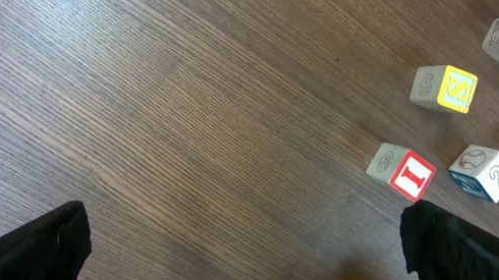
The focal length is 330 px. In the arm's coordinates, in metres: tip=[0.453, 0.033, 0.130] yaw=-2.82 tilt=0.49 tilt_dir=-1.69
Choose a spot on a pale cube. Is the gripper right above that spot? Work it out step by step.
Pale cube: at (482, 171)
Spot straight below the gripper: (206, 145)
Error right in the picture ≈ 0.210 m
Error up in the picture ≈ -0.022 m
Picture right, in the arm's axes = (cos(yaw), sin(yaw)) = (cos(-2.82), sin(-2.82)) = (-0.949, -0.316)
Picture up, in the arm's axes = (-sin(yaw), cos(yaw)) = (0.316, -0.949)
Move = error right * picture right + error up * picture up = 0.210 * (-0.949, -0.316) + (-0.022) * (0.316, -0.949) = (-0.206, -0.045) m
New position = tip + move = (0.453, 0.033) + (-0.206, -0.045) = (0.247, -0.012) m
Length of the move = sqrt((-0.206)^2 + (-0.045)^2) = 0.211 m
Lined up (within 0.02 m)? 0.211 >= 0.02, so no
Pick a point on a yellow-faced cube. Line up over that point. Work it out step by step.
Yellow-faced cube: at (444, 89)
Spot straight below the gripper: (206, 145)
Error right in the picture ≈ 0.170 m
Error up in the picture ≈ 0.041 m
Picture right, in the arm's axes = (cos(yaw), sin(yaw)) = (cos(-2.82), sin(-2.82)) = (-0.949, -0.316)
Picture up, in the arm's axes = (-sin(yaw), cos(yaw)) = (0.316, -0.949)
Move = error right * picture right + error up * picture up = 0.170 * (-0.949, -0.316) + 0.041 * (0.316, -0.949) = (-0.148, -0.093) m
New position = tip + move = (0.453, 0.033) + (-0.148, -0.093) = (0.305, -0.060) m
Length of the move = sqrt((-0.148)^2 + (-0.093)^2) = 0.175 m
Lined up already (within 0.02 m)? 0.175 >= 0.02, so no
